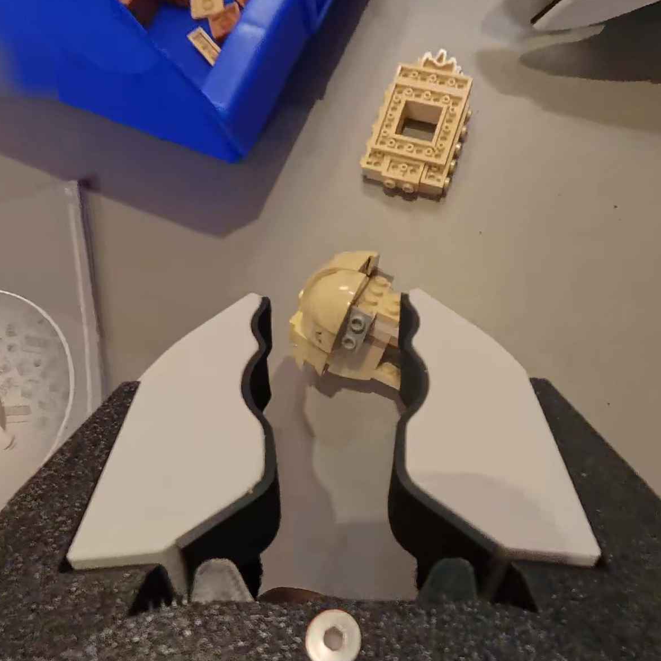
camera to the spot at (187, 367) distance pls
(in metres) 0.096
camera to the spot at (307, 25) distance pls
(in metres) 0.184
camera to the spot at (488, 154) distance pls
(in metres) 0.196
